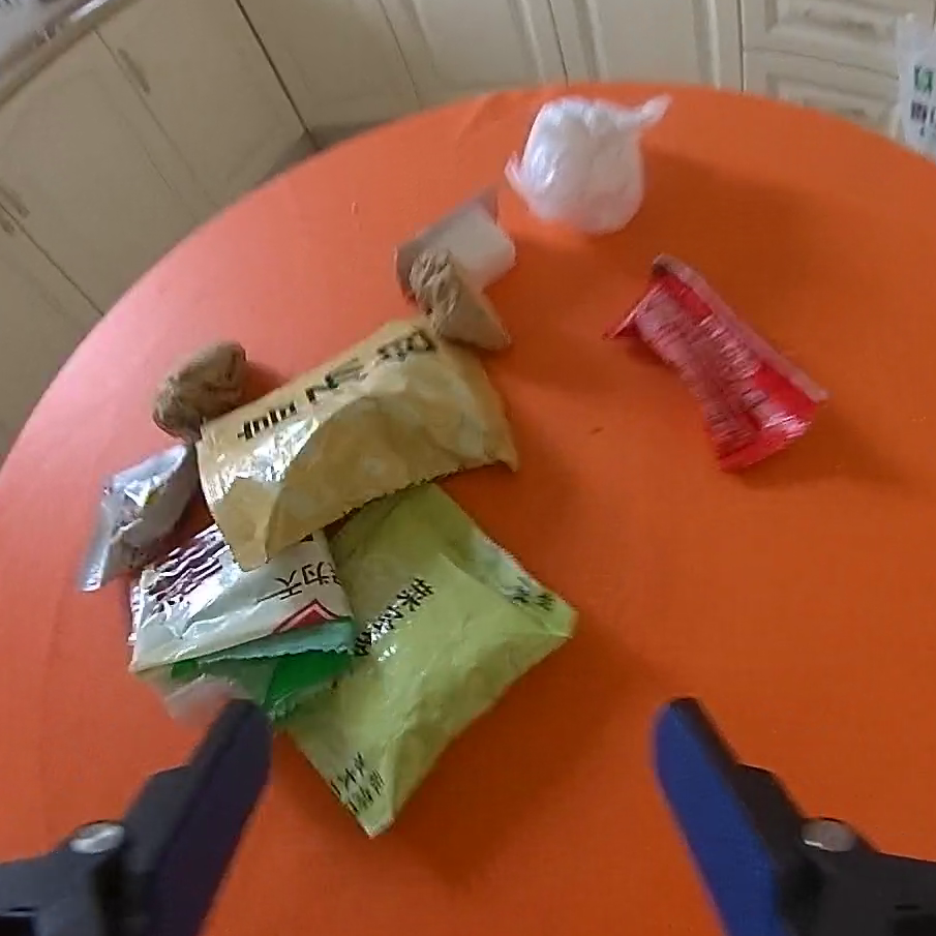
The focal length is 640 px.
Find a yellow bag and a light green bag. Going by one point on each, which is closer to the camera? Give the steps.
Yellow bag: at (358, 438), depth ≈ 18.0 cm
Light green bag: at (442, 656), depth ≈ 15.5 cm
Compare the depths: 15.5 < 18.0
Closer: light green bag
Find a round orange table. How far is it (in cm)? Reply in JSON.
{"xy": [884, 686], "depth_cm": 13.4}
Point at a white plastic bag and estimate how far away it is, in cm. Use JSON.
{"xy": [579, 162], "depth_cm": 19.0}
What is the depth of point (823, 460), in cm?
16.2
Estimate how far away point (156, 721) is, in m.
0.186
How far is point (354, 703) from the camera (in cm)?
16.0
